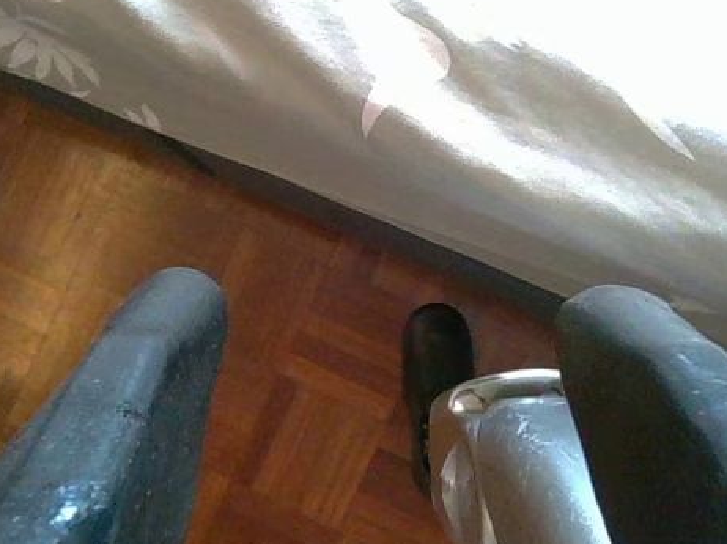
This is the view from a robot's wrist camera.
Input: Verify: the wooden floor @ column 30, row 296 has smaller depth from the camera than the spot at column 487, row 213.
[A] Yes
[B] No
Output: B
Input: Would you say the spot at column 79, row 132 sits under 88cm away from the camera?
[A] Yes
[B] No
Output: A
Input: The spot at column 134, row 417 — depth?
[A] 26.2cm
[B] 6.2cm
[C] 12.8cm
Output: B
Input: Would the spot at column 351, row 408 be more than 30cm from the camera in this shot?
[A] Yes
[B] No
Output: A
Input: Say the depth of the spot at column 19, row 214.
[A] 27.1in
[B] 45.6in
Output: A
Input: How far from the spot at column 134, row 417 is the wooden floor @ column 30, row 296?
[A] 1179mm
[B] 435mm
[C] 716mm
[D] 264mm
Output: C
